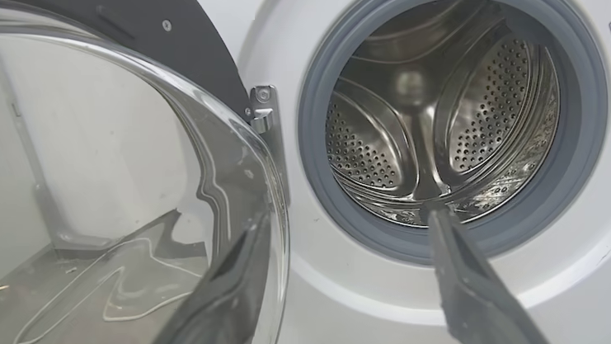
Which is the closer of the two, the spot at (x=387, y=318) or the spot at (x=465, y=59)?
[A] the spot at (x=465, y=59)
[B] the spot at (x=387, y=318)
[B] the spot at (x=387, y=318)
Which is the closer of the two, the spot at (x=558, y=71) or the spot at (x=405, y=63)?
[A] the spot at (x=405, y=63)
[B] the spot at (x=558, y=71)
[B] the spot at (x=558, y=71)
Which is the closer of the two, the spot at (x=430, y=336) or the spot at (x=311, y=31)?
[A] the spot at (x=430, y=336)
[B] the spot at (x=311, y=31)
[B] the spot at (x=311, y=31)
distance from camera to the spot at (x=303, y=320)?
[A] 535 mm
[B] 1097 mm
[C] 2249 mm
[A] 535 mm
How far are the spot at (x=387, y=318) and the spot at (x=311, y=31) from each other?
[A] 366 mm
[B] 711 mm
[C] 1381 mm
[A] 366 mm
